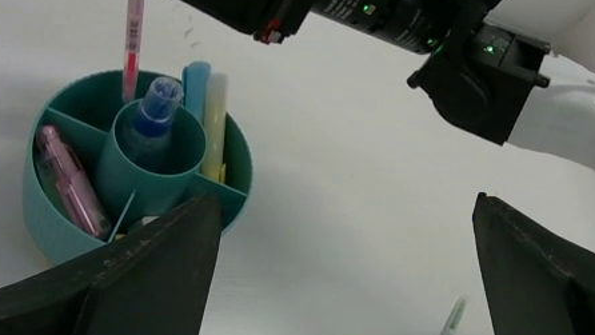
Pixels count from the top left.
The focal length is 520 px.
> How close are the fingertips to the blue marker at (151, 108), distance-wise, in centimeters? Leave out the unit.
21.8
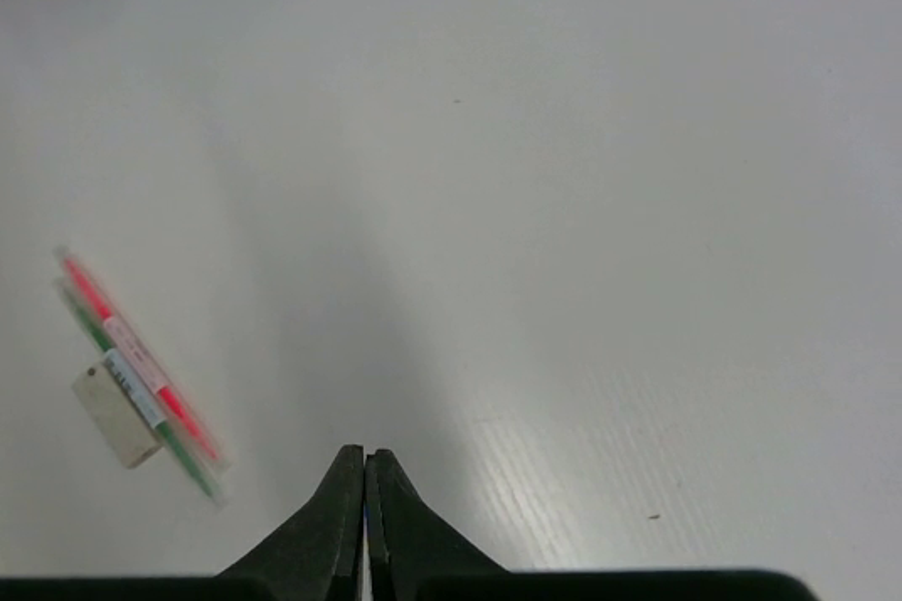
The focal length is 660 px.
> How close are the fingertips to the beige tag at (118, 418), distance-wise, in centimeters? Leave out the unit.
23.1
